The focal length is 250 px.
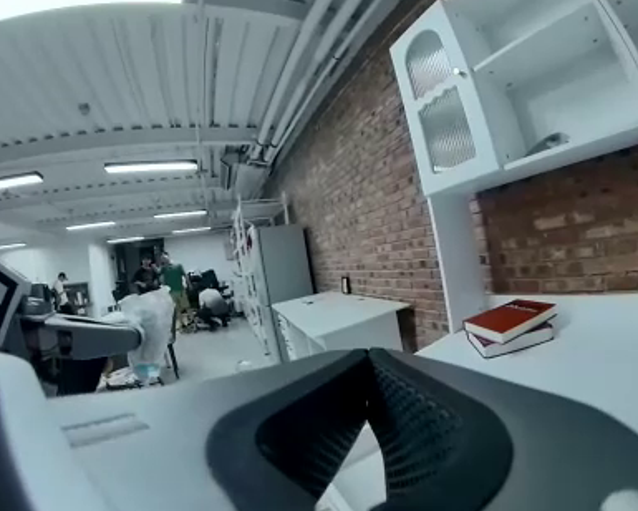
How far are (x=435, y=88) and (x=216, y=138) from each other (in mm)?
2913

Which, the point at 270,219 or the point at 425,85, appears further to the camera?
the point at 270,219

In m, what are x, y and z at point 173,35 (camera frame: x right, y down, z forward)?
(-1.190, -1.573, 1.395)

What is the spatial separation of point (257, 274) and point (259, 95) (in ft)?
6.190

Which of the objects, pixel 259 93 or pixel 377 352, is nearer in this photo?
pixel 377 352

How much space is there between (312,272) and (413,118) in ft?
7.240

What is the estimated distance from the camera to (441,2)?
0.500 m

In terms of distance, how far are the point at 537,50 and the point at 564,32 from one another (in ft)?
0.301

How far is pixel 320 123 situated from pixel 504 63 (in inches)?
73.31

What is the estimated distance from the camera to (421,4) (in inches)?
33.27

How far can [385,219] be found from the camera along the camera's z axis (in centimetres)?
147.8

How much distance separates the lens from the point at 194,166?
10.009 feet

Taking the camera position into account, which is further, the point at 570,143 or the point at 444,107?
the point at 444,107

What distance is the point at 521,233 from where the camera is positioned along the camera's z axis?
2.390 feet

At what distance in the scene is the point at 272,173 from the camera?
3868mm

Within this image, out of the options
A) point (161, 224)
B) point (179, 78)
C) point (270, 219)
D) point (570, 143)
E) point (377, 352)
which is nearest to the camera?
point (377, 352)

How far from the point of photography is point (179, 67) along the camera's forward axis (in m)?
1.746

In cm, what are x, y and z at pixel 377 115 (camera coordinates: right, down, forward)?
(33.5, -86.4, 136.8)

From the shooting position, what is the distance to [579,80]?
1.209 feet

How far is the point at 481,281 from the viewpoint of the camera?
33.14 inches

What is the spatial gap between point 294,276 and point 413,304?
4.955 feet

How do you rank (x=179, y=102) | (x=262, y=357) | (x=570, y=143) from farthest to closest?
(x=262, y=357) > (x=179, y=102) > (x=570, y=143)

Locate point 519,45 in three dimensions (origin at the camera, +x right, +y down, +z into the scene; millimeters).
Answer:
(487, -531, 372)
